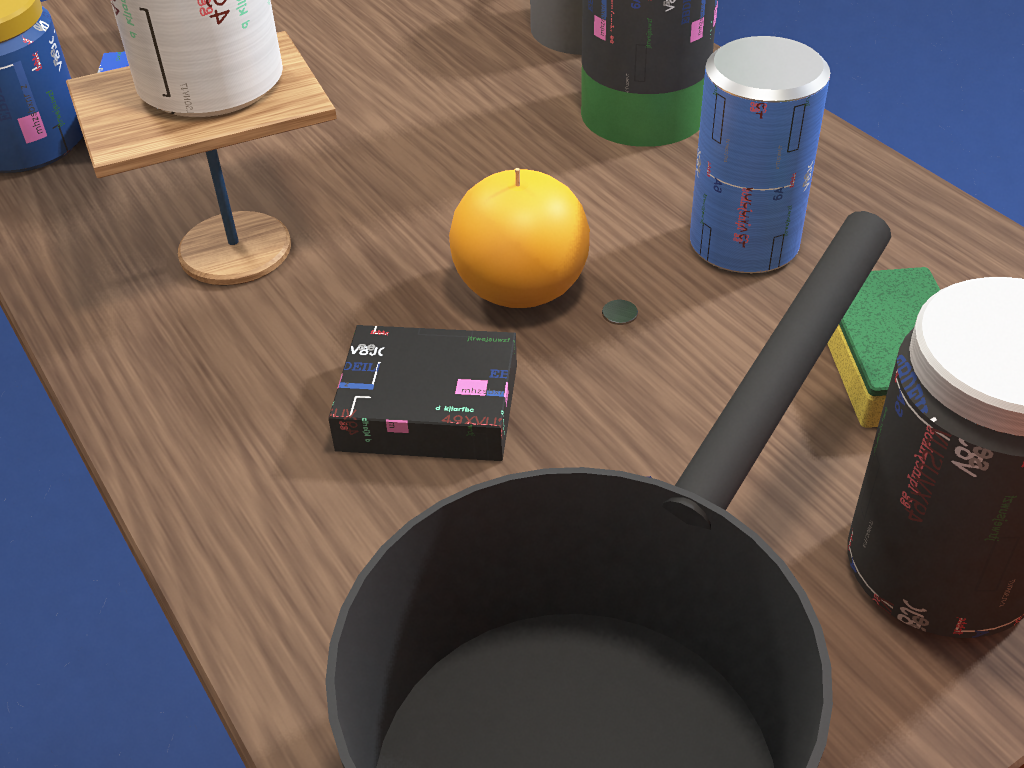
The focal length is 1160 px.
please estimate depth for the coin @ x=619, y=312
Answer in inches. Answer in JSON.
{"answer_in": 26.1}

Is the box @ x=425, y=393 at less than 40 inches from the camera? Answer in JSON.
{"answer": true}

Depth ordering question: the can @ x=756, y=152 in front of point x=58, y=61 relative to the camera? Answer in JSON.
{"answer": true}

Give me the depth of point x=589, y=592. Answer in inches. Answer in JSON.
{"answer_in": 19.8}

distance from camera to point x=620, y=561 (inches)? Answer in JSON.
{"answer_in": 19.1}

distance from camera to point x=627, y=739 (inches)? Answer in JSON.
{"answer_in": 18.5}

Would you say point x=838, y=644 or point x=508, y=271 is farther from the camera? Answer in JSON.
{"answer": "point x=508, y=271"}

